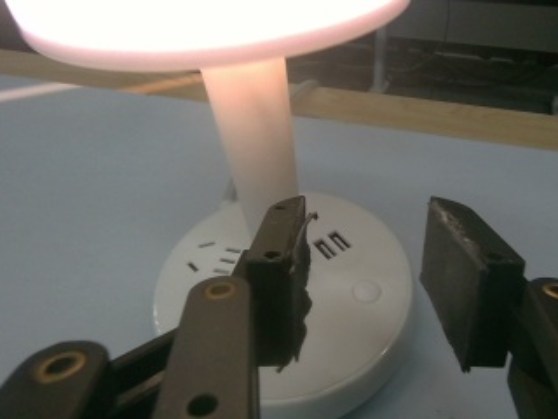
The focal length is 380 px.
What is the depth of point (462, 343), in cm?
8.0
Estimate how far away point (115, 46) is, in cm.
6.4
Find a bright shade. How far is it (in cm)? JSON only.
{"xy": [143, 35], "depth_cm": 6.4}
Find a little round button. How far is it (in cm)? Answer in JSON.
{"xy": [367, 290], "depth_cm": 16.3}
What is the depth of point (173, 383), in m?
0.05
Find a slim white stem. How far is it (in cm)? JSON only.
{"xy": [246, 86], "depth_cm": 9.9}
